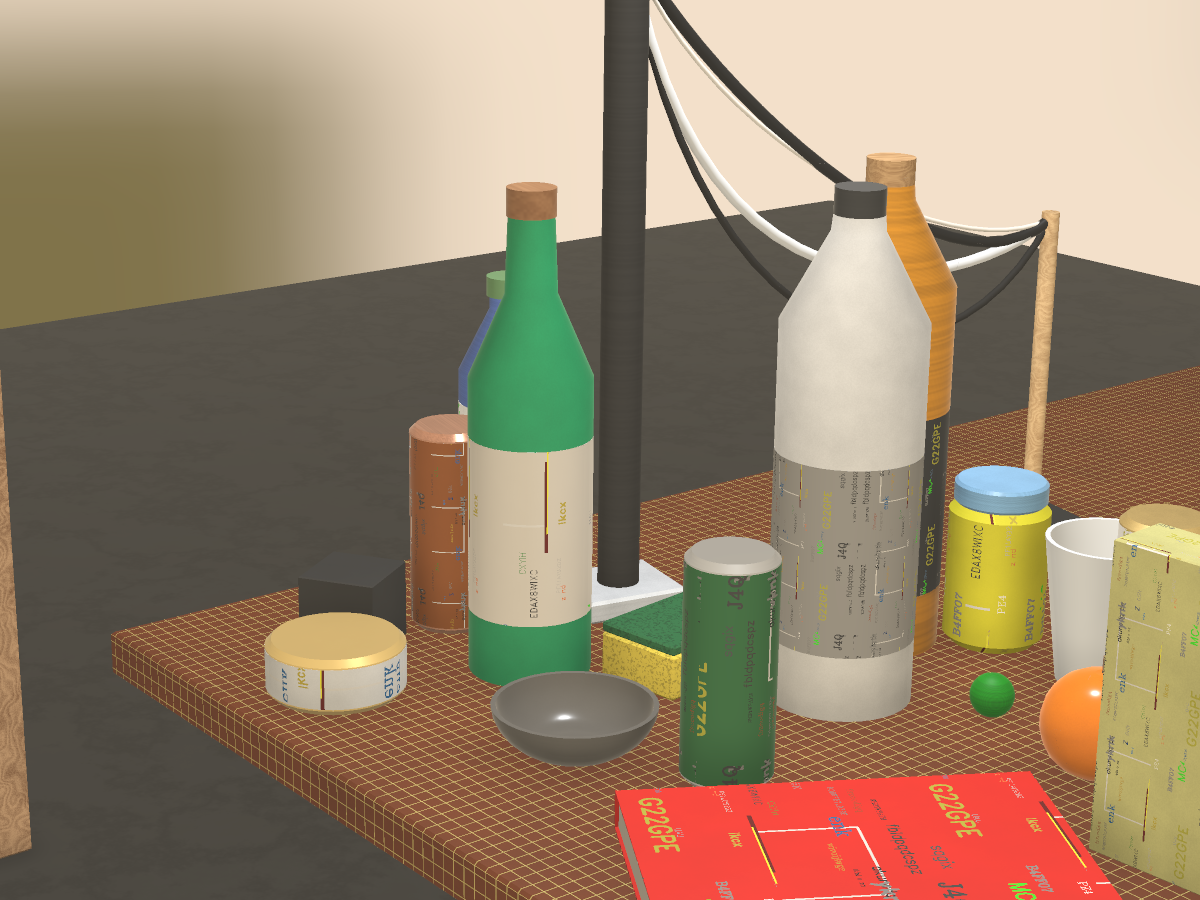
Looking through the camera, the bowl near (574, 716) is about 1.37 m away.
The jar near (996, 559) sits 1.46 m from the camera.
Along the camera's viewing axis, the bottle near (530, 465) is 1.38 m out.
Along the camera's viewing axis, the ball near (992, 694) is 1.38 m out.
